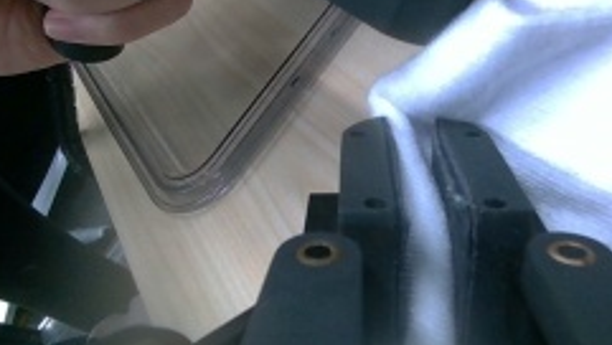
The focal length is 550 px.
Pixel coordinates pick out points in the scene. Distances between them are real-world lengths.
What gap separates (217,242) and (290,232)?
3.2 cm

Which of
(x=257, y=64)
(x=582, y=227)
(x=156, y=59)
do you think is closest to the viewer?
(x=582, y=227)

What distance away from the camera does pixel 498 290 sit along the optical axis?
7.6 centimetres

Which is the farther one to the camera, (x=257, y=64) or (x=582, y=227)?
(x=257, y=64)

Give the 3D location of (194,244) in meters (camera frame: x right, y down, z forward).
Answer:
(-0.038, 0.025, 0.199)

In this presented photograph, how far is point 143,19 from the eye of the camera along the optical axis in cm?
16.6

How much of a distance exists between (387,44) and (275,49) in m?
0.053

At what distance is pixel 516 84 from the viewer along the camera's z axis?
0.305 ft

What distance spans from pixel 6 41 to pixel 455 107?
14.7 centimetres

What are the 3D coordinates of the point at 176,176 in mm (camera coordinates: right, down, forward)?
(-49, 1, 216)

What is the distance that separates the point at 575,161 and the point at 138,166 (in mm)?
186

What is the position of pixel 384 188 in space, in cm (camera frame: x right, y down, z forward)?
(1.2, 0.2, 8.1)

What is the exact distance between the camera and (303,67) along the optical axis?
0.646 ft

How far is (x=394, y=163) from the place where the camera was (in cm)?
9.5

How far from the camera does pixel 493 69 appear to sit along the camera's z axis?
0.302 ft

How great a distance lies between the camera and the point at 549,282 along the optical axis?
0.201 feet

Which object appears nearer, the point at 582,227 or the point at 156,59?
the point at 582,227

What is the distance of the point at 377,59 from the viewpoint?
0.176 metres

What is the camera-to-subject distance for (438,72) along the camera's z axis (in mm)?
97

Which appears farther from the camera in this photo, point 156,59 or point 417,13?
point 156,59

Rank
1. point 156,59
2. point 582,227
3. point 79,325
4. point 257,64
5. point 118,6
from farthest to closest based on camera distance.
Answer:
1. point 79,325
2. point 156,59
3. point 257,64
4. point 118,6
5. point 582,227

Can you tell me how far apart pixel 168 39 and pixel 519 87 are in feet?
0.692

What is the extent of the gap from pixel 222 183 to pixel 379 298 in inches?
5.00
